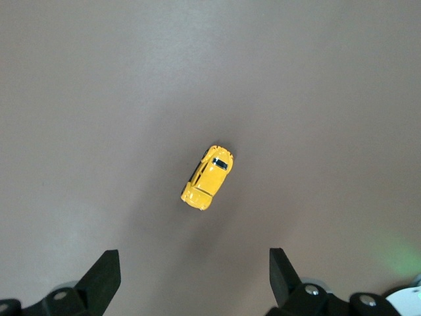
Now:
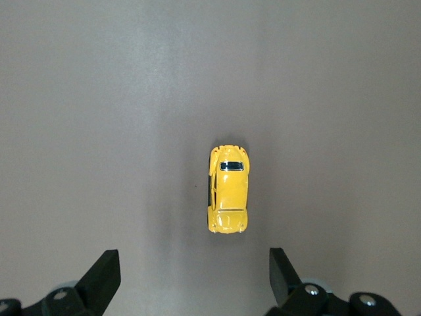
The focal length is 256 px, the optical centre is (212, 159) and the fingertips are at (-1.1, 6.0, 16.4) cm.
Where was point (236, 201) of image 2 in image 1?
[210, 188]
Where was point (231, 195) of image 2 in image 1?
[209, 182]
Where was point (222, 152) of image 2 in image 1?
[218, 151]
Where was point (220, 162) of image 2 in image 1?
[213, 157]
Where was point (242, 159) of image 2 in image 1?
[228, 162]
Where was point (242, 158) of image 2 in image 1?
[228, 162]
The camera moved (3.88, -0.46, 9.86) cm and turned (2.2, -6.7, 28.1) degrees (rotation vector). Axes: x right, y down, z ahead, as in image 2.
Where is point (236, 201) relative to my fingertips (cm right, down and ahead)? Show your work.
Same point in image 1: (210, 188)
Lens distortion: small
Corrected for the turn = (210, 188) rotated by (-2.2, 6.7, -28.1) degrees = (255, 188)
Disparity in x = 255 - 236 = 19 px
Pixels from centre = 255 - 212 = 43 px
Depth = (focal length * move right - pixels from centre * move ahead) / disparity = (256 * 3.88 - 43 * 9.86) / 19 = (993.28 - 423.98) / 19 = 569.3 / 19 = 30.0 cm
Right of the camera = (x - centre x) * depth / focal length = (236 - 212) * 30.0 / 256 = 2.8 cm
Down from the camera = (y - centre y) * depth / focal length = (201 - 159) * 30.0 / 256 = 4.9 cm
From the fingertips = (right, down, depth) - fingertips = (2.8, 4.9, 30.0) - (-1.1, 6.0, 16.4) = (3.9, -1.1, 13.6) cm
Is that point where the fingertips would close? no
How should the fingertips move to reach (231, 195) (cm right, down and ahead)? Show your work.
Same point in image 1: (209, 182)
Lens distortion: small
Corrected for the turn = (209, 182) rotated by (-2.2, 6.7, -28.1) degrees = (252, 183)
Disparity in x = 252 - 231 = 21 px
Pixels from centre = 252 - 212 = 40 px
Depth = (focal length * move right - pixels from centre * move ahead) / disparity = (256 * 3.88 - 40 * 9.86) / 21 = (993.28 - 394.4) / 21 = 598.88 / 21 = 28.5 cm
Right of the camera = (x - centre x) * depth / focal length = (231 - 212) * 28.5 / 256 = 2.1 cm
Down from the camera = (y - centre y) * depth / focal length = (195 - 159) * 28.5 / 256 = 4.0 cm
From the fingertips = (right, down, depth) - fingertips = (2.1, 4.0, 28.5) - (-1.1, 6.0, 16.4) = (3.2, -2.0, 12.1) cm
Is that point where the fingertips would close? no
